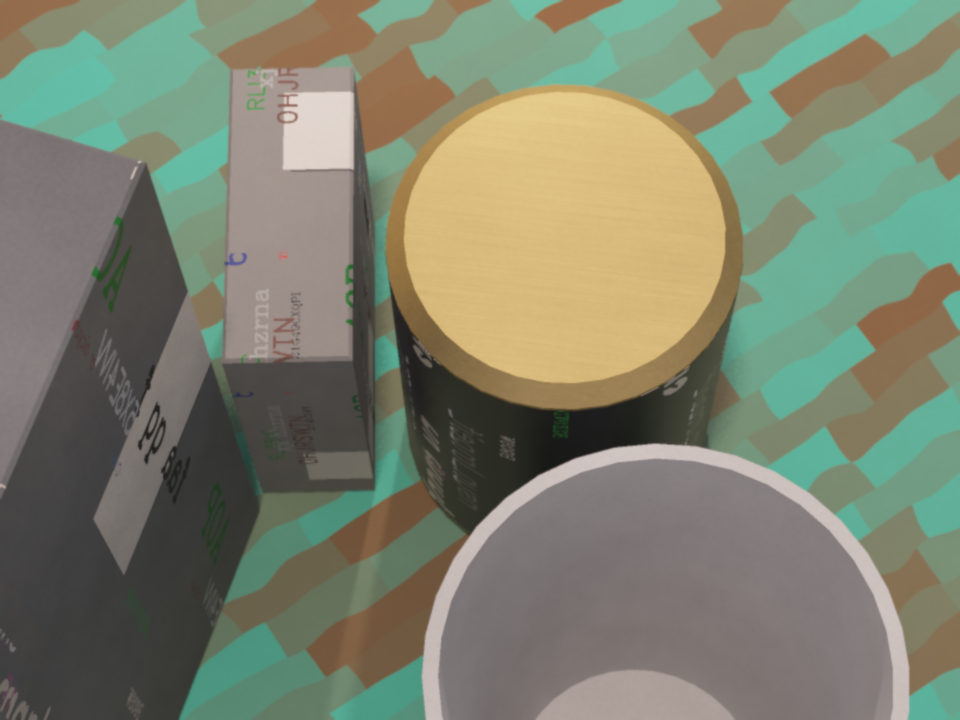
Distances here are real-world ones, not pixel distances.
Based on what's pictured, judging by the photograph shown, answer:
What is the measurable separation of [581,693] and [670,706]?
0.021 meters

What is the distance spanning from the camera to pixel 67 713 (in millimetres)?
447

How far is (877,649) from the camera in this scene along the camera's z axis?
1.446 feet

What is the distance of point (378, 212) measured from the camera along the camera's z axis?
1.955 feet

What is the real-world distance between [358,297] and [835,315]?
0.136 meters

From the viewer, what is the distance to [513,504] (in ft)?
1.460

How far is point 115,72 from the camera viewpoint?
613mm

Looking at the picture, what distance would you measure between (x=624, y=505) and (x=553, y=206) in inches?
2.49

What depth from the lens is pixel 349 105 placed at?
20.08 inches

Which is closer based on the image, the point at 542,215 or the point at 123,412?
the point at 123,412

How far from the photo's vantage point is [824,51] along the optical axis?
2.007 feet

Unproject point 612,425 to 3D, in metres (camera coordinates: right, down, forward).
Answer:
(0.027, 0.013, 0.473)

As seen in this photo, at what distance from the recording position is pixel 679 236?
47.1cm

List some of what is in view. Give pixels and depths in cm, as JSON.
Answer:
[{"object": "box", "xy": [300, 279], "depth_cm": 49.4}]

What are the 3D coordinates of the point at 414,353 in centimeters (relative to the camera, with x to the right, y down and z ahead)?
(-1.4, -0.1, 47.8)

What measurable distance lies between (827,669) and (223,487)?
0.142 meters

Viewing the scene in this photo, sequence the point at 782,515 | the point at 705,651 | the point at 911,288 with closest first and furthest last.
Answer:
1. the point at 782,515
2. the point at 705,651
3. the point at 911,288

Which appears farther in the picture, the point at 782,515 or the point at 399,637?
the point at 399,637
